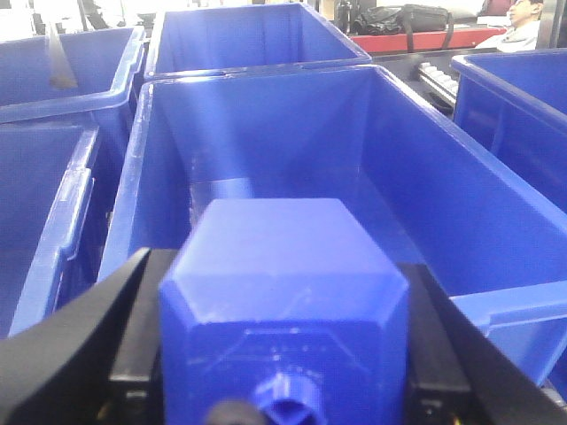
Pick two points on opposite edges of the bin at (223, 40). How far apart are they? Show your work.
Real size ≈ 34.8 cm
Edges: (150, 46), (340, 32)
Apparent size = √((340 - 150)² + (46 - 32)²) = 191 px
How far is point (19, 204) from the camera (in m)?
0.533
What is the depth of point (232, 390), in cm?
7.0
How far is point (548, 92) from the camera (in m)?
0.727
